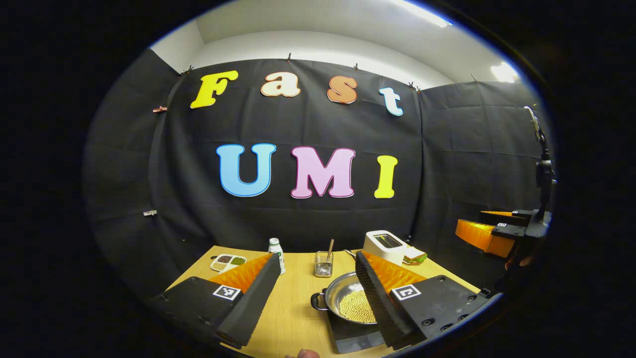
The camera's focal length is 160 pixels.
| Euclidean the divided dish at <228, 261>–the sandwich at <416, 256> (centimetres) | 87.7 |
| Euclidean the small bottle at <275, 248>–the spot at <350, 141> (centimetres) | 77.2 |
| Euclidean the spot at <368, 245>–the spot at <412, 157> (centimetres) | 78.6 |
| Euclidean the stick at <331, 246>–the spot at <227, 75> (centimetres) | 135.8 |
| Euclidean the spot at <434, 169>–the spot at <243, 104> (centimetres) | 140.8 |
